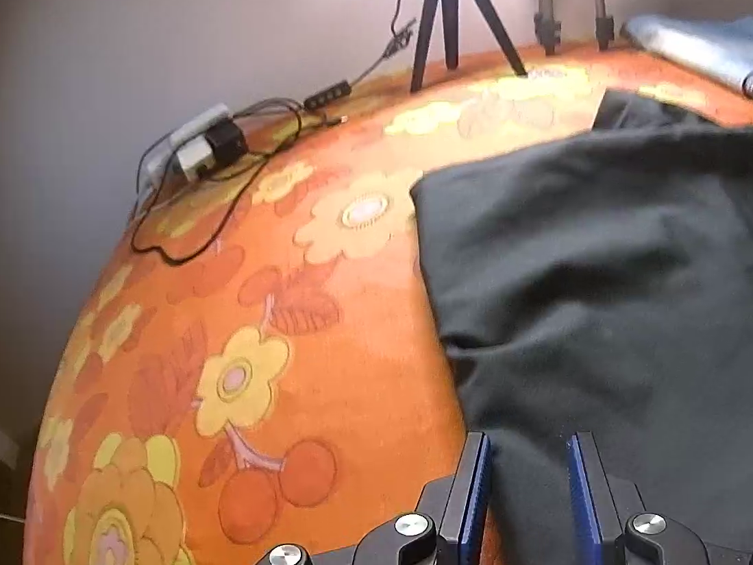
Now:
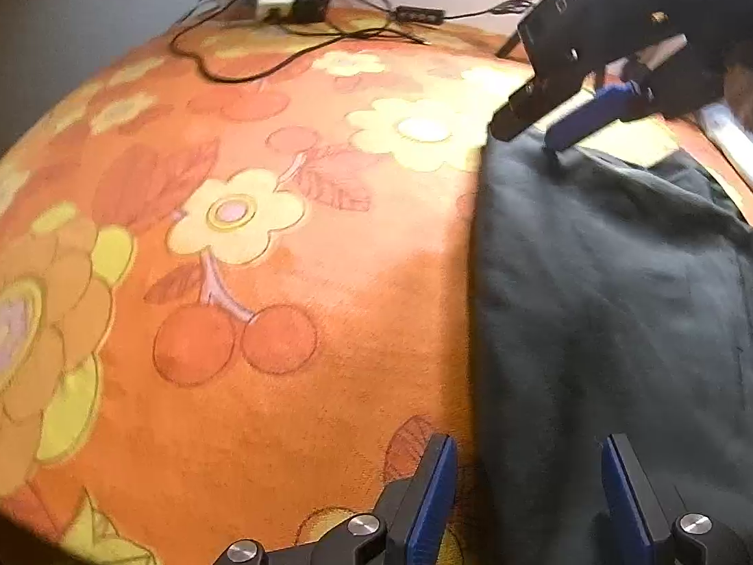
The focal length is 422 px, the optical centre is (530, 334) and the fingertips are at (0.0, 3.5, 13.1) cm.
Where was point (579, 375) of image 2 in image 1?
[576, 389]
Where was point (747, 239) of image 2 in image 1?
[722, 139]
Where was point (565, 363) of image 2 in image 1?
[550, 383]
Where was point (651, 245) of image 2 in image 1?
[611, 208]
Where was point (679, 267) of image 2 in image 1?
[650, 214]
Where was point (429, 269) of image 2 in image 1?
[407, 347]
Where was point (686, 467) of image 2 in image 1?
[721, 443]
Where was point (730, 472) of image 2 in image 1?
out of view
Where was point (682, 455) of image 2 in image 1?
[715, 430]
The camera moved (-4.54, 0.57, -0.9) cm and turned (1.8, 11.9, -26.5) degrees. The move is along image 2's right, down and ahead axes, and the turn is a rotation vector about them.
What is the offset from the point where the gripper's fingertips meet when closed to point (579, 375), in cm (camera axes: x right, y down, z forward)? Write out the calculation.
In image 1: (576, 389)
Lens distortion: small
Corrected for the turn = (576, 389) rotated by (-1.8, -11.9, 26.5) degrees = (458, 397)
Shift in x = 458 - 579 = -121 px
Pixels from centre = 458 - 530 = -72 px
Depth = (focal length × move right - pixels from centre × move ahead) / shift = (422 × (-4.54) - (-72) × (-0.9)) / (-121) = (-1915.88 - 64.8) / (-121) = -1980.68 / (-121) = 16.4 cm
Right of the camera = (x - centre x) × depth / focal length = (579 - 530) × 16.4 / 422 = 1.9 cm
Down from the camera = (y - centre y) × depth / focal length = (375 - 334) × 16.4 / 422 = 1.6 cm
From the fingertips = (right, down, depth) - fingertips = (1.9, 1.6, 16.4) - (0.0, 3.5, 13.1) = (1.9, -1.9, 3.3) cm
Would the fingertips close on that exact spot? no
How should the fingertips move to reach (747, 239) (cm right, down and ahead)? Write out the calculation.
In image 1: (722, 139)
Lens distortion: large, but it has little effect on this depth
Corrected for the turn = (722, 139) rotated by (-1.8, -11.9, 26.5) degrees = (681, 247)
Shift in x = 681 - 747 = -66 px
Pixels from centre = 681 - 530 = 151 px
Depth = (focal length × move right - pixels from centre × move ahead) / shift = (422 × (-4.54) - 151 × (-0.9)) / (-66) = (-1915.88 - (-135.9)) / (-66) = -1779.98 / (-66) = 27.0 cm
Right of the camera ≈ 15.6 cm
Down from the camera ≈ -6.8 cm
From the fingertips = (right, down, depth) - fingertips = (15.6, -6.8, 27.0) - (0.0, 3.5, 13.1) = (15.6, -10.3, 13.9) cm
Would the fingertips close on that exact spot? no
